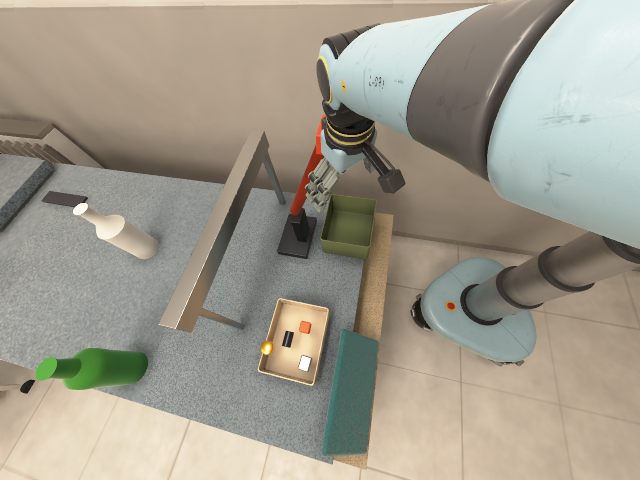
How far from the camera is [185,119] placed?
3.806 ft

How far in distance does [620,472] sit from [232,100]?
7.539 ft

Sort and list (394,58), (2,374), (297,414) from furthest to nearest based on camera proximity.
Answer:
(2,374) → (297,414) → (394,58)

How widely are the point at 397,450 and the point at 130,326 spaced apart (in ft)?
4.180

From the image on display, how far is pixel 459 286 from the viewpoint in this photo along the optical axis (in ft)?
4.093

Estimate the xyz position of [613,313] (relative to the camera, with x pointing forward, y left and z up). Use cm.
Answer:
(136.4, -160.8, -40.3)

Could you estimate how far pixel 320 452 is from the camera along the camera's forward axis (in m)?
0.555

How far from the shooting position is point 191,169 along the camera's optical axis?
1.516m

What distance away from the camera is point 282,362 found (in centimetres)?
64.0

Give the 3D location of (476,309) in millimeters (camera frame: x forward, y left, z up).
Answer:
(1122, -705, -313)

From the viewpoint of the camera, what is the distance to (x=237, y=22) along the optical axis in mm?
758

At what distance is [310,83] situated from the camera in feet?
2.880

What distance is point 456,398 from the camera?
1256 millimetres

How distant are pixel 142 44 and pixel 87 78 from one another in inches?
16.34

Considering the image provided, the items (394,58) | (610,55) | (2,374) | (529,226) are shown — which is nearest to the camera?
(610,55)

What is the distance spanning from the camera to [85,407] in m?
1.386

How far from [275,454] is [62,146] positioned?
206.5cm

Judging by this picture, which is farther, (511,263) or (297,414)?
(511,263)

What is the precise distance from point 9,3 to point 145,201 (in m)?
0.797

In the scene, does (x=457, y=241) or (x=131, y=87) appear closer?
(x=131, y=87)

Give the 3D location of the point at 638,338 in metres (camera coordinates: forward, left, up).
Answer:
(1.302, -1.665, -0.515)

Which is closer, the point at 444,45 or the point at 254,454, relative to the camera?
the point at 444,45

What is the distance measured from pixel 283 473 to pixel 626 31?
163.6cm
